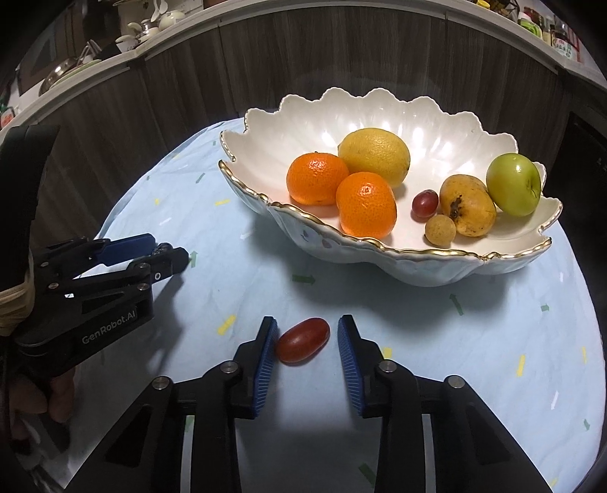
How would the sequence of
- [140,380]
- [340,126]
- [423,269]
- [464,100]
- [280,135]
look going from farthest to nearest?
[464,100] > [340,126] > [280,135] > [140,380] > [423,269]

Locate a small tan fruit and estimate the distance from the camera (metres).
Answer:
(439, 230), 0.135 metres

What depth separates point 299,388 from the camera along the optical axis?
0.343 feet

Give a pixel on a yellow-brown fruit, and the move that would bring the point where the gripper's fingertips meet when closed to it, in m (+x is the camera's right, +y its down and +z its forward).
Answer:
(467,205), offset (0.106, -0.074, -0.003)

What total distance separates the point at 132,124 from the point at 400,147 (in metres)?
0.892

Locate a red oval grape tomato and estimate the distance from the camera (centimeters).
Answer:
(302, 340), 11.0 centimeters

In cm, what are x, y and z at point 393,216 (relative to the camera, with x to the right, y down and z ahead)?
(5.1, -2.7, 13.1)

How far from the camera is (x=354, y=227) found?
13.4 cm

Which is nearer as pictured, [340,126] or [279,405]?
[279,405]

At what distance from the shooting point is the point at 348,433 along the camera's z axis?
0.088 meters

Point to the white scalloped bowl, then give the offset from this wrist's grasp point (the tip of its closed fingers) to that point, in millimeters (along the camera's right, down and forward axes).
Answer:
(383, 247), offset (28, -42, -43)

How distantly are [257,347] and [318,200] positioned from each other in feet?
0.352

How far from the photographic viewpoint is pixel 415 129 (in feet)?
0.757

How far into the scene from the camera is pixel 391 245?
151 mm

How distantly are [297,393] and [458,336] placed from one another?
96 mm

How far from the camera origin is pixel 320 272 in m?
0.148

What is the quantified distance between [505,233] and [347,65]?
0.545 meters

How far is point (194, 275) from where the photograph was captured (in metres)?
0.155

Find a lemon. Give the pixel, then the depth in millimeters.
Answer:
(374, 156), 152 millimeters

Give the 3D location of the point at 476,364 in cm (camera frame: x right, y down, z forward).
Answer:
(9.7, 5.9, 9.8)

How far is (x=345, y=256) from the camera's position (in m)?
0.105

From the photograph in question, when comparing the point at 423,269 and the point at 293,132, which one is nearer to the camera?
the point at 423,269

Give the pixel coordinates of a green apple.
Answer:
(513, 185)
